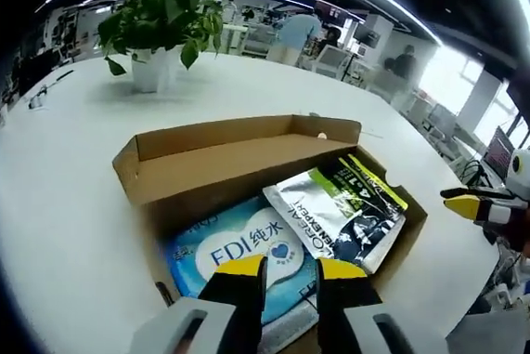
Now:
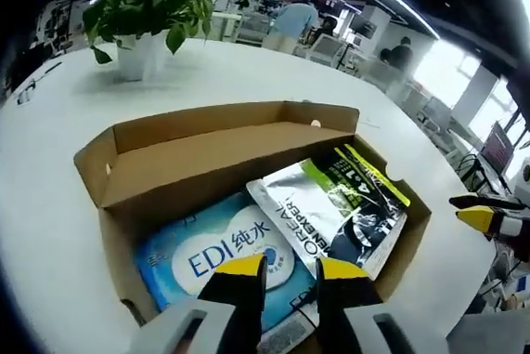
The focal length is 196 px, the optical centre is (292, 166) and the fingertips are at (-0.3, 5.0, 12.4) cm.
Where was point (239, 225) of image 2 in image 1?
[256, 224]
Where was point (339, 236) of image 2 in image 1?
[342, 234]
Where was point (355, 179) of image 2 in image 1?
[357, 186]
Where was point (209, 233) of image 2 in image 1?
[229, 231]
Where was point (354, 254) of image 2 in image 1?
[355, 250]
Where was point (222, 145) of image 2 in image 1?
[239, 155]
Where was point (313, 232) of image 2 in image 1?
[320, 230]
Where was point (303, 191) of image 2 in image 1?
[312, 196]
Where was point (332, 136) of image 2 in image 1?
[337, 147]
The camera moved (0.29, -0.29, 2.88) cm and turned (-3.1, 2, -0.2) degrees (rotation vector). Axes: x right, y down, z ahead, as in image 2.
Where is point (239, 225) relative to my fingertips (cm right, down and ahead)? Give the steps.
Same point in image 1: (256, 224)
Lens distortion: small
Without the rotation = (256, 224) rotated by (3.1, -2, 0.2) degrees = (249, 213)
Disparity in y = 213 - 225 = -12 px
Pixels from centre = 213 - 166 = 47 px
Depth = (focal length * move down - pixels from centre * move ahead) / disparity = (196 * (-0.29) - 47 * 2.88) / (-12) = (-56.84 - 135.36) / (-12) = -192.2 / (-12) = 16.0 cm
Right of the camera ~ -4.5 cm
Down from the camera ~ 5.1 cm
From the fingertips = (right, down, depth) - fingertips = (-4.5, 5.1, 16.0) - (-0.3, 5.0, 12.4) = (-4.2, 0.1, 3.6) cm
Between the fingers? no
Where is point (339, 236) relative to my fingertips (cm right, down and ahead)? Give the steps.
Same point in image 1: (342, 234)
Lens distortion: small
Without the rotation = (342, 234) rotated by (3.1, -2, 0.2) degrees = (334, 222)
Disparity in y = 222 - 236 = -14 px
Pixels from centre = 222 - 166 = 56 px
Depth = (focal length * move down - pixels from centre * move ahead) / disparity = (196 * (-0.29) - 56 * 2.88) / (-14) = (-56.84 - 161.28) / (-14) = -218.12 / (-14) = 15.6 cm
Right of the camera ~ 4.0 cm
Down from the camera ~ 5.9 cm
From the fingertips = (right, down, depth) - fingertips = (4.0, 5.9, 15.6) - (-0.3, 5.0, 12.4) = (4.3, 0.9, 3.2) cm
Between the fingers? no
